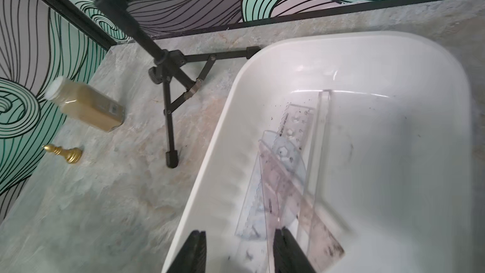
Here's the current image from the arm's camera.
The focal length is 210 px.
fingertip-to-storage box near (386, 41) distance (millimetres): 178
